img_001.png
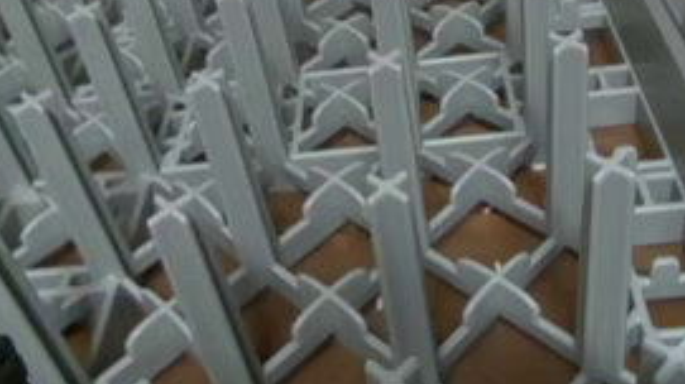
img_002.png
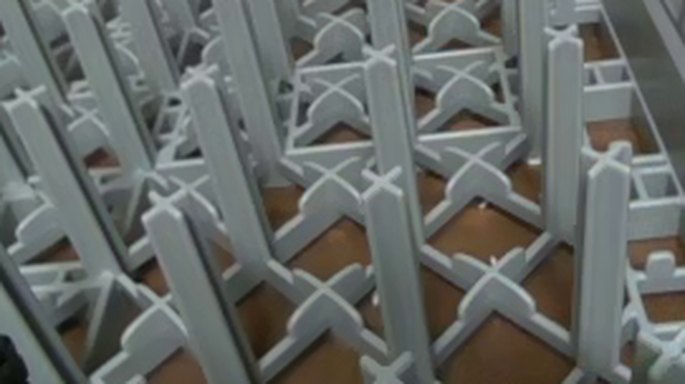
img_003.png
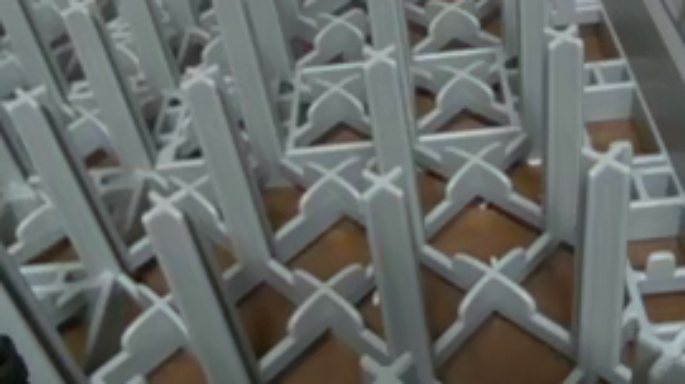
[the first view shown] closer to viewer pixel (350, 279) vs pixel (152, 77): pixel (350, 279)
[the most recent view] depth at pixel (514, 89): 13.5 inches
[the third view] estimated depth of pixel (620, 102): 12.8 inches
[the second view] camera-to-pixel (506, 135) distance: 12.4 inches
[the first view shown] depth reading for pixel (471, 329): 10.2 inches
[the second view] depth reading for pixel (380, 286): 8.6 inches
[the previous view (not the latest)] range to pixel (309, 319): 10.5 inches
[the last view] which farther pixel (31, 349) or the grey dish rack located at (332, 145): the grey dish rack located at (332, 145)
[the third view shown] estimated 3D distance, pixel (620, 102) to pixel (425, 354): 5.9 inches
